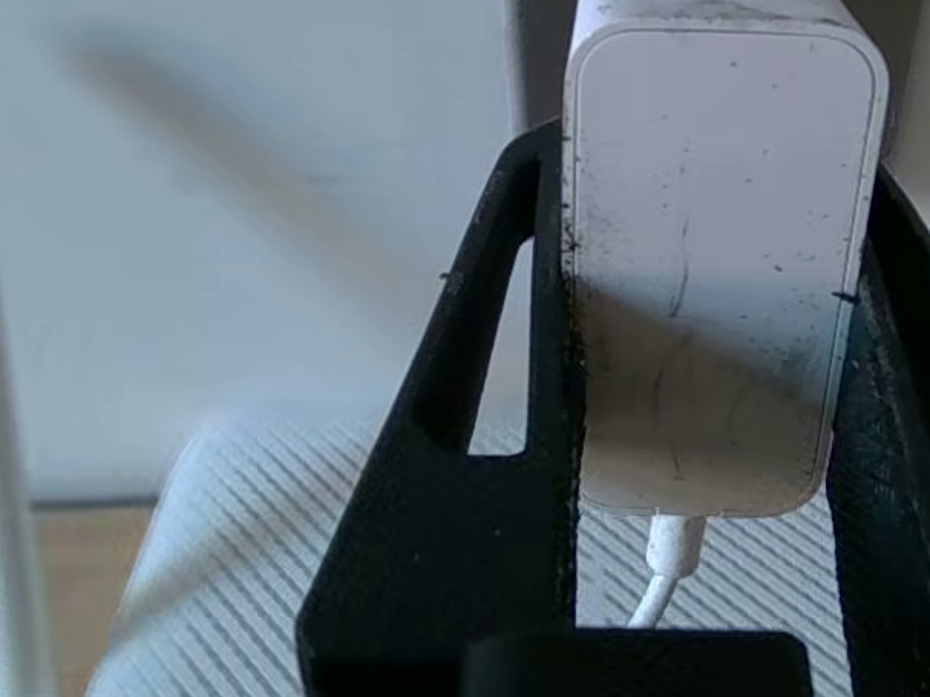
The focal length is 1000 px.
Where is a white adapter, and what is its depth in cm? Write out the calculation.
Pixel: (726, 71)
Edges: (563, 206), (863, 231)
Span in pixels = sqrt((863 - 563)**2 + (231 - 206)**2) = 301 px
Actual span ~ 2.9 cm
Depth = focal length * actual span / span in pixels = 1000 * 2.9 / 301 = 9.6 cm
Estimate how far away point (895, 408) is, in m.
0.083
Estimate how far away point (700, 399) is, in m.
0.104
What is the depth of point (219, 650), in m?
0.239
